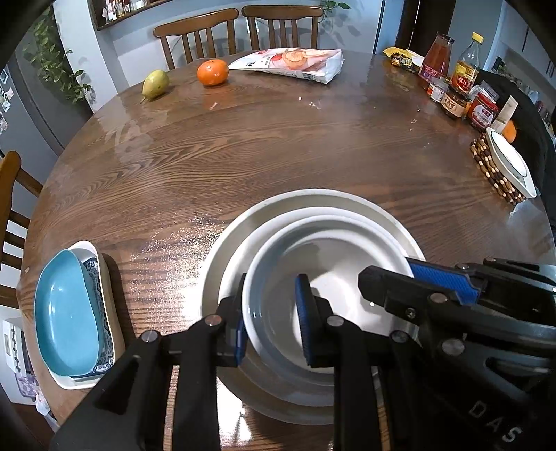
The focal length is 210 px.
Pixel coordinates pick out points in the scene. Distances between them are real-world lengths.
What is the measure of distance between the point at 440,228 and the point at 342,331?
0.654 feet

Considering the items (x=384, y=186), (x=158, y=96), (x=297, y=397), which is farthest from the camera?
(x=158, y=96)

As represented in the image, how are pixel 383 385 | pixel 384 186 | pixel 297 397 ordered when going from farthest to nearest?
pixel 384 186 > pixel 297 397 > pixel 383 385

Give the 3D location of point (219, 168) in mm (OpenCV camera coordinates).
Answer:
(-66, -65, 224)

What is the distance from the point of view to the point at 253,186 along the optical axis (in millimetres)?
211

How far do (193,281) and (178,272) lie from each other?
18mm

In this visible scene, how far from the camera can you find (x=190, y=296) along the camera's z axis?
0.16 metres

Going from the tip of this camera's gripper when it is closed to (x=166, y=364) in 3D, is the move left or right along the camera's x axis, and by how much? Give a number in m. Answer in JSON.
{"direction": "left", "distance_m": 0.043}

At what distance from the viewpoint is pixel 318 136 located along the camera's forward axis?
24.9 centimetres

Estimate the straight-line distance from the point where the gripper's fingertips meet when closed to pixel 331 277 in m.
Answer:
0.03

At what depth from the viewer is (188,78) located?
0.36 meters

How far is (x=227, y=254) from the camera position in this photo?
0.12m

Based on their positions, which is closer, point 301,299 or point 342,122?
point 301,299

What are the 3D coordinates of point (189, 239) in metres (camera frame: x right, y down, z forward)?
(-0.083, 0.011, 0.184)

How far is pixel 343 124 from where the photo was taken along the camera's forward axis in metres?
0.26

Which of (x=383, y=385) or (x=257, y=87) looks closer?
(x=383, y=385)

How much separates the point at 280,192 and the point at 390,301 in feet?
0.50

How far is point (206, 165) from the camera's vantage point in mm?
227

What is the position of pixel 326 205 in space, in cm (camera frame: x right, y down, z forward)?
(3.1, -1.4, 13.6)

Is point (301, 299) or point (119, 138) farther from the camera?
point (119, 138)

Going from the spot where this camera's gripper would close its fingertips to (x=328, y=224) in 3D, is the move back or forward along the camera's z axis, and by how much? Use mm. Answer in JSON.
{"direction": "back", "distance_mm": 22}

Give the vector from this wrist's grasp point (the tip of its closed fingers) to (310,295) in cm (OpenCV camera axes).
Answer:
(1.5, -0.2, -3.5)

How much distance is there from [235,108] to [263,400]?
1.118ft

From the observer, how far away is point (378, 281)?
0.287ft

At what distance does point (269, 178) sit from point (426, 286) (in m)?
0.18

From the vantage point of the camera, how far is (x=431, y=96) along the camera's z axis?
0.34 meters

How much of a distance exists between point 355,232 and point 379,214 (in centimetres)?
3.4
